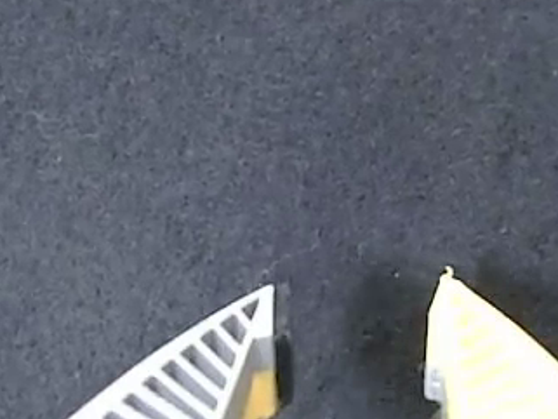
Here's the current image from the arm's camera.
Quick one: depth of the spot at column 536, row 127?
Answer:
12.2 cm
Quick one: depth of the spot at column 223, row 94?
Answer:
13.9 cm
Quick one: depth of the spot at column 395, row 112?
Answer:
12.9 cm
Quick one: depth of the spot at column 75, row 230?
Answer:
14.9 cm
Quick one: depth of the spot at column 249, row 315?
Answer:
11.9 cm
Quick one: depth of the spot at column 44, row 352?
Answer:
15.1 cm
